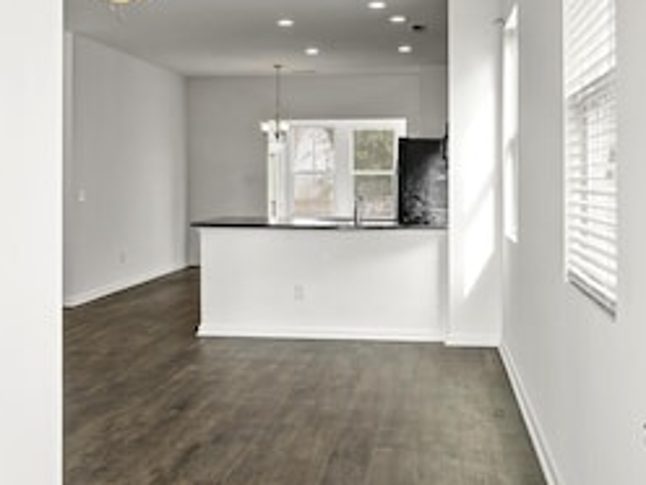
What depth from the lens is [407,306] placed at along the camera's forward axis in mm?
6724

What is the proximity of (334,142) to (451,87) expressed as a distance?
5300 millimetres

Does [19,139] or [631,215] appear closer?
[19,139]

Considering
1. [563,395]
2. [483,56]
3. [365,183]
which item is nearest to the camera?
[563,395]

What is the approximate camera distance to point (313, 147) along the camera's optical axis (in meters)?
11.4

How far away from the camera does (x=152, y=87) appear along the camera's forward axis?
10.5 metres

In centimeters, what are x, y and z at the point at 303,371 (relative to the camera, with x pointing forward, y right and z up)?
(564, -12, -79)

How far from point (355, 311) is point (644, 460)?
478 cm

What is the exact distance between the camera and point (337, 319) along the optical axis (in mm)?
6834

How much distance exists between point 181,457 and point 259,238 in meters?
3.07

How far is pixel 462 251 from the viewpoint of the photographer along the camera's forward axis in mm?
6181

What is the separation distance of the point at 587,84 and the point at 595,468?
47.1 inches

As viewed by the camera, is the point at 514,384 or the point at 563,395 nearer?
the point at 563,395

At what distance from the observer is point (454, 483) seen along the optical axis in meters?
3.60

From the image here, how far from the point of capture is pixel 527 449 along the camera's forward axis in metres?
4.01

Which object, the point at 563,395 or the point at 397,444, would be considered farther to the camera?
the point at 397,444

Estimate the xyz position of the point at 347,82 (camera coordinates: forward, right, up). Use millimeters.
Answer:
(11268, 323, 2052)

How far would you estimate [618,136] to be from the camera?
2.26 meters

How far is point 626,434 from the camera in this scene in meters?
2.23

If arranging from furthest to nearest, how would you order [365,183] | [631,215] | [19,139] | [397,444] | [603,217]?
[365,183], [397,444], [603,217], [631,215], [19,139]

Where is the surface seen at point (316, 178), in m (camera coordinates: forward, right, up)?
(11.38, -0.07, 0.83)

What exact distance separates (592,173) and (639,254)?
95cm

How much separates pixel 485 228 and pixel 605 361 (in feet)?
12.4
